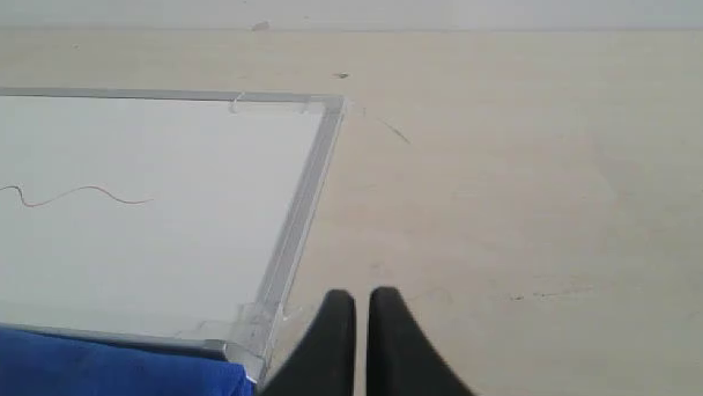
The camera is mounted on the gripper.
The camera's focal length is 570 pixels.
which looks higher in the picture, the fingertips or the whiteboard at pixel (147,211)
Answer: In the picture, the whiteboard at pixel (147,211) appears higher than the fingertips.
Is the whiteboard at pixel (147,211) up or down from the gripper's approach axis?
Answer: Move down.
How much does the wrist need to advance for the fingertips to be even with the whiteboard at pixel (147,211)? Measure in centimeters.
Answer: 28.2 centimeters from the fingertips.
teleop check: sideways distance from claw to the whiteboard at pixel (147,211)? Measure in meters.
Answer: 0.155 meters left or so.
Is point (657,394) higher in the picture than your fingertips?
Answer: No.
